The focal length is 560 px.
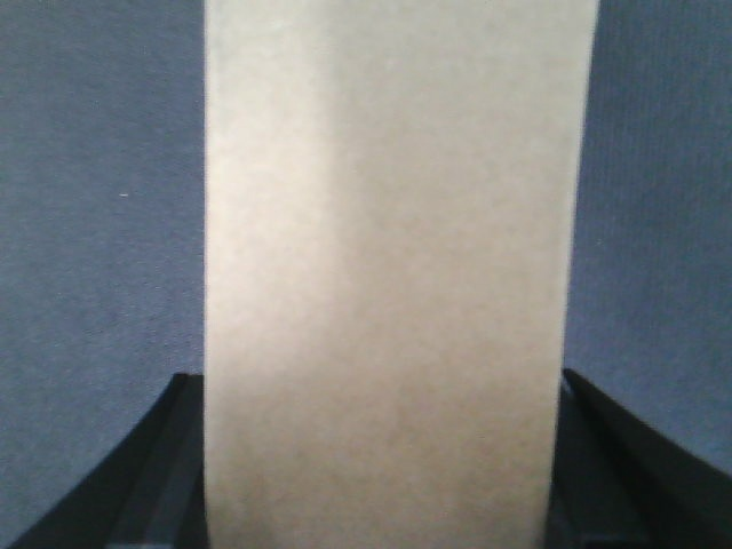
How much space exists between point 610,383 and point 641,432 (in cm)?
17.0

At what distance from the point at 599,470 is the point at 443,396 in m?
0.03

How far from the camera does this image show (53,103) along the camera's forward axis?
247 mm

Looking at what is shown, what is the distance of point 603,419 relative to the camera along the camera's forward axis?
0.08m

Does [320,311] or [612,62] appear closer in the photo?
[320,311]

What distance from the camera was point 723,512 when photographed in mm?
61

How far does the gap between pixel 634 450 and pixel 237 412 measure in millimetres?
54

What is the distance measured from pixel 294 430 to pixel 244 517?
1.5 centimetres

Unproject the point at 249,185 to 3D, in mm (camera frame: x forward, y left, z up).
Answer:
(75, 15, 9)

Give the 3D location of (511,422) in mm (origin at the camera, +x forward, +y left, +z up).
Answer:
(77, -20, -23)

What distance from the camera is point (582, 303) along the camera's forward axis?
234 mm

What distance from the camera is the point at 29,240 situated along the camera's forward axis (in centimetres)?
25.6

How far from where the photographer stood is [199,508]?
0.253ft

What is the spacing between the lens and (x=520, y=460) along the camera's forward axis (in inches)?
3.04

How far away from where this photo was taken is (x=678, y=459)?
7.4cm

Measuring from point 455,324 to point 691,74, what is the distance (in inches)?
7.96

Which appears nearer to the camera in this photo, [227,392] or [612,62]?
[227,392]

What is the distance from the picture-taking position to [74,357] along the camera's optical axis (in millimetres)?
258

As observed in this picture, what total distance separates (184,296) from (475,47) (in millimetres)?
204

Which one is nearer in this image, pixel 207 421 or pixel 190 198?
pixel 207 421

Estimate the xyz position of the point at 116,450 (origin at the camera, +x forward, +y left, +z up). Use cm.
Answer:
(8.0, 3.5, -2.8)
